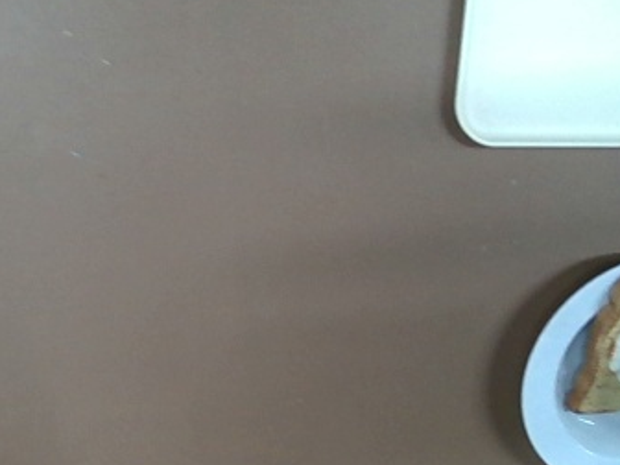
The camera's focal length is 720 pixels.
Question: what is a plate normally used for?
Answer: A plate is normally used for serving and eating food.

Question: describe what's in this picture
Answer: A brown tabletop, mostly empty, with part of a white rounded-corner tray at the top right and part of a white plate holding a piece of toast or bread at the bottom right.

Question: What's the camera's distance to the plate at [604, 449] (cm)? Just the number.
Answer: 64.3

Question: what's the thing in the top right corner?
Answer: It's a white tray with rounded corners, only partly in view.

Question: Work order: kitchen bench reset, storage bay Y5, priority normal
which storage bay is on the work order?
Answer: The work order lists storage bay Y5.

